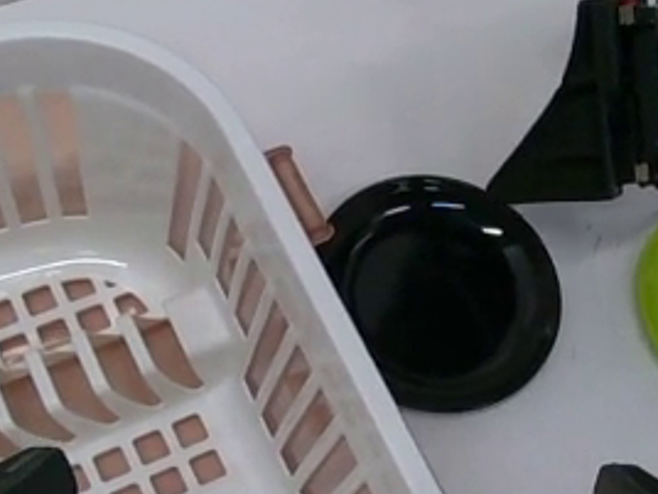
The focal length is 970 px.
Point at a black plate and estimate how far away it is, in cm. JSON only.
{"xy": [445, 278], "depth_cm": 57.9}
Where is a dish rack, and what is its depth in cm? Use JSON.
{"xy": [57, 278], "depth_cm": 53.0}
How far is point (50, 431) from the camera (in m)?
0.480
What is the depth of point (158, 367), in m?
0.492
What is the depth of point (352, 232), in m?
0.569
